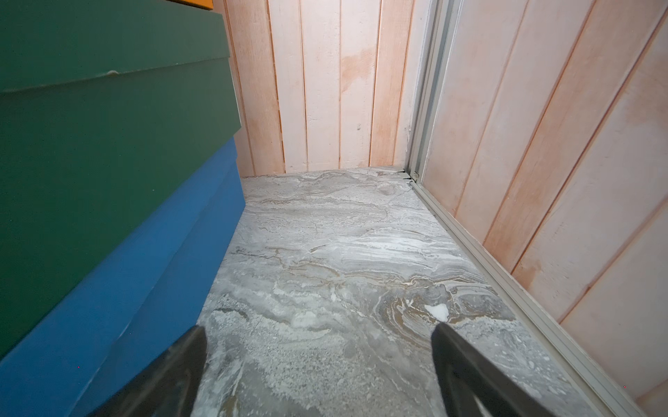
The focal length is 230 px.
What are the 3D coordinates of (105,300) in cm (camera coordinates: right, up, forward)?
(-12.3, -5.0, 13.3)

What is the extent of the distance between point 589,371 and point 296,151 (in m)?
0.476

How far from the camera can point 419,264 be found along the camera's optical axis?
276mm

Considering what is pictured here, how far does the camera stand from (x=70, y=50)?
10.9 cm

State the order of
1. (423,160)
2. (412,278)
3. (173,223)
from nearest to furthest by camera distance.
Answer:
1. (173,223)
2. (412,278)
3. (423,160)

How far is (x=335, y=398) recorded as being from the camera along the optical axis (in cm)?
17.5

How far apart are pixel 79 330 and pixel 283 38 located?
438 millimetres

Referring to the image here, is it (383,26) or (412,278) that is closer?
(412,278)

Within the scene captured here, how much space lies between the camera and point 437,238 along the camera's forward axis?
31.1 cm

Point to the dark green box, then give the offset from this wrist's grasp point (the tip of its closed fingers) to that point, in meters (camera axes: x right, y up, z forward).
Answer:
(108, 126), offset (-0.120, 0.092, 0.035)

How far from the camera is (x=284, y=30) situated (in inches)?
15.62

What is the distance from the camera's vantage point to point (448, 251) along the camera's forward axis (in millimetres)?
292

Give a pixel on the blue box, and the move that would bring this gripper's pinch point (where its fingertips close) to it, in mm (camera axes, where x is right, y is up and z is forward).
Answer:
(126,288), offset (-123, 2, 52)

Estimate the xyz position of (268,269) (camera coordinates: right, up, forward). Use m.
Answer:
(-0.063, -0.071, 0.280)

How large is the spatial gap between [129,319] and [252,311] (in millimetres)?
107

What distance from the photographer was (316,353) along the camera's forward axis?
7.92 inches

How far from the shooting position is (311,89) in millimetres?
443

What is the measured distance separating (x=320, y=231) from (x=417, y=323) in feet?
0.524

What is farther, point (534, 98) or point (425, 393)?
point (534, 98)
